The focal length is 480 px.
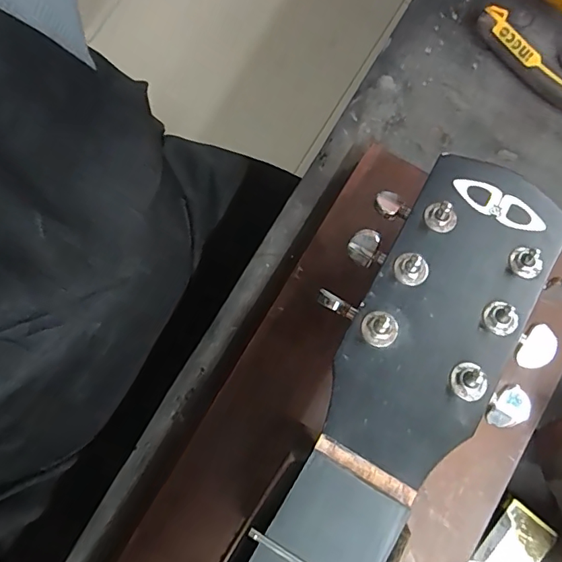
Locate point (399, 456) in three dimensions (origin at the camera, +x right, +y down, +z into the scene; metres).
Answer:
(0.047, 0.069, 0.184)

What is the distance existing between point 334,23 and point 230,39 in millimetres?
317

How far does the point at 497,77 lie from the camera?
336 mm

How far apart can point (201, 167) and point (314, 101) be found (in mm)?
948

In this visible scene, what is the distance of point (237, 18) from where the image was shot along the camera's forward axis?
1.33 metres

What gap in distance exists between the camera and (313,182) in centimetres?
34.1

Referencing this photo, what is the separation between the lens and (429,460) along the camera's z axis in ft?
0.60

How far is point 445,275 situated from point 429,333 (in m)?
0.03

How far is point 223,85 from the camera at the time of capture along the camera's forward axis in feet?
4.73

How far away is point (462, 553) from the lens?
0.858 feet

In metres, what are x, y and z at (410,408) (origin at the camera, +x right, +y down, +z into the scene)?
(0.053, 0.052, 0.191)

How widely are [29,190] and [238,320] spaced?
0.14 m

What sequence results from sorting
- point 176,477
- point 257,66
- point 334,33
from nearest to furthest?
point 176,477
point 334,33
point 257,66

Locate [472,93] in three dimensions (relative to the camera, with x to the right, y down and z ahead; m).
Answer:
(0.138, -0.135, 0.334)

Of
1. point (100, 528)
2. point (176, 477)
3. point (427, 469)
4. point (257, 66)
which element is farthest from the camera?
point (257, 66)

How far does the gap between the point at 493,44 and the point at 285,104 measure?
1.13 m

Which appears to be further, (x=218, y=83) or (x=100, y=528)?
(x=218, y=83)

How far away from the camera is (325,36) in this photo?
124.4 centimetres

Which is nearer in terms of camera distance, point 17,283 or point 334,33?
point 17,283

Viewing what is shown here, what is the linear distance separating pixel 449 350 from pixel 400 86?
0.22 metres

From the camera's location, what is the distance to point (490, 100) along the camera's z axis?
0.33 metres

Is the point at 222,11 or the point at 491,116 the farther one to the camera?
the point at 222,11

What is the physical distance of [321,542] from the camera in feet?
0.57
